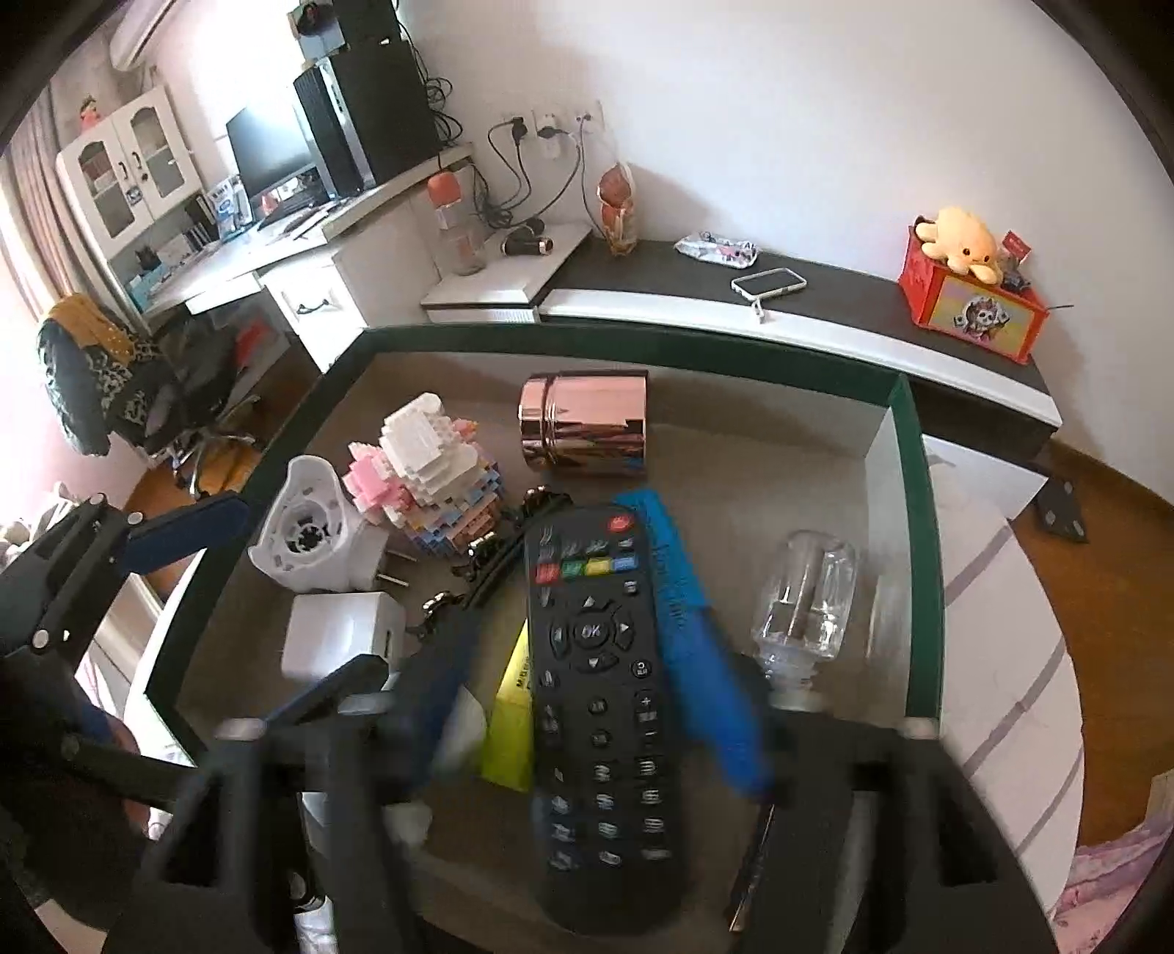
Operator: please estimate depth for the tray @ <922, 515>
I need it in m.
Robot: Depth: 0.116 m.
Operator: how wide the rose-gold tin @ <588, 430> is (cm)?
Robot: Somewhere near 5.1 cm.
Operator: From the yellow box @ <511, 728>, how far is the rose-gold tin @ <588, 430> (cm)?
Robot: 11.2 cm or so.
